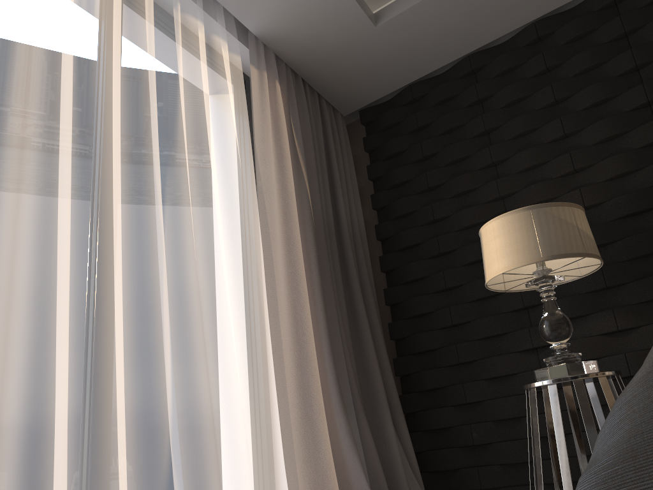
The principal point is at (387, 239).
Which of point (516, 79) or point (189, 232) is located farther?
point (516, 79)

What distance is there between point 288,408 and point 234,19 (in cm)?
196

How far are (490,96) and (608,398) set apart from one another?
1820 millimetres

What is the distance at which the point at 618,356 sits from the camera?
2465 mm

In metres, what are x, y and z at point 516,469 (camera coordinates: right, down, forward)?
(0.60, 1.08, 2.64)

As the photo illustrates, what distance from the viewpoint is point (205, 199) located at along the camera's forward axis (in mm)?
2223

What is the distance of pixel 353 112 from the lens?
3.77 m

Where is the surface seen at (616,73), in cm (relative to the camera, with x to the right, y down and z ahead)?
(112, -81, 275)

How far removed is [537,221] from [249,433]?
136 centimetres

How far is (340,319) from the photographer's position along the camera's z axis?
278 cm

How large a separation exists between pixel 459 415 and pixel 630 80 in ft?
6.09

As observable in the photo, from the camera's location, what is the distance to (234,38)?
9.00ft

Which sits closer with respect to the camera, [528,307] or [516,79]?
[528,307]

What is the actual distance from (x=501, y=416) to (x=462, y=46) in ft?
6.57

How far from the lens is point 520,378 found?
2702 mm

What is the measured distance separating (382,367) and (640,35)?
2.12 m

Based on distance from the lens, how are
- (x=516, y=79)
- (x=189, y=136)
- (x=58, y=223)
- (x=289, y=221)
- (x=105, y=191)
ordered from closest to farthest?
(x=58, y=223)
(x=105, y=191)
(x=189, y=136)
(x=289, y=221)
(x=516, y=79)

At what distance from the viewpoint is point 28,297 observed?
1.46 m

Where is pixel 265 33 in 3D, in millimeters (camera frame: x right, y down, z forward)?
(-624, -1050, 2861)

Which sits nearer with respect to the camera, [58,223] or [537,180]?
[58,223]

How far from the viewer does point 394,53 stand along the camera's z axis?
3147mm

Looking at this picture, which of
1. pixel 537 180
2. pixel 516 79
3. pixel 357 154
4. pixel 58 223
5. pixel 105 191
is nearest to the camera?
pixel 58 223

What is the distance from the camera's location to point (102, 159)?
175 cm
